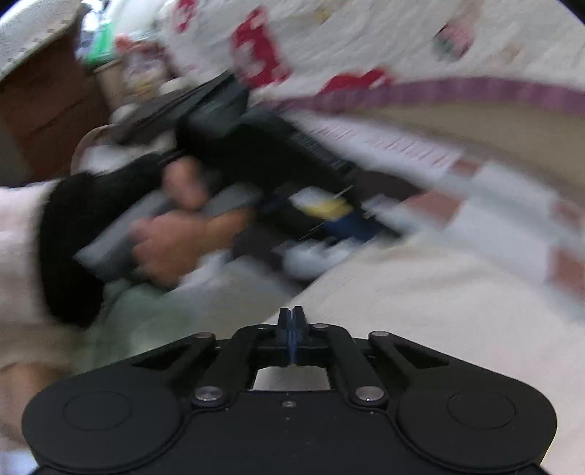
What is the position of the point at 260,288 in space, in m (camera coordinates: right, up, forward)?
(-0.028, -0.036, 0.279)

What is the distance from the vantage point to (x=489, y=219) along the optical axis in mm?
280

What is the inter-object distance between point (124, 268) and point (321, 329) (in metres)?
0.122

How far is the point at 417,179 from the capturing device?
361 millimetres

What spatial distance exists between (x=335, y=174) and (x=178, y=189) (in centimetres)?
9.6

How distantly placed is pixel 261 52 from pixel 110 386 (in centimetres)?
81.1

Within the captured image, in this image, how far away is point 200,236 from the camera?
0.165 m

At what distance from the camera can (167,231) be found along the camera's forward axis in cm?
15.2

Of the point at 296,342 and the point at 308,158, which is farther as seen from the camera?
the point at 308,158

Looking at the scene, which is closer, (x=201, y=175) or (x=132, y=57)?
(x=201, y=175)

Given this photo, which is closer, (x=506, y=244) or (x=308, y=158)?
(x=308, y=158)

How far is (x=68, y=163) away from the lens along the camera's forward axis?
73.1 cm

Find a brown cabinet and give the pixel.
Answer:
(44, 110)

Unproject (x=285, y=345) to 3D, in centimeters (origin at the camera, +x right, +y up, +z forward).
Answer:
(-0.1, -3.1, 8.9)

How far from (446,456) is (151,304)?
31.8cm

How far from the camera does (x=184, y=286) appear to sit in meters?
0.301

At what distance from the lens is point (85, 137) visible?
74.8 centimetres

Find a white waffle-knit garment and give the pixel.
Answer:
(439,311)

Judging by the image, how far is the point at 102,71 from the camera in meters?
0.795
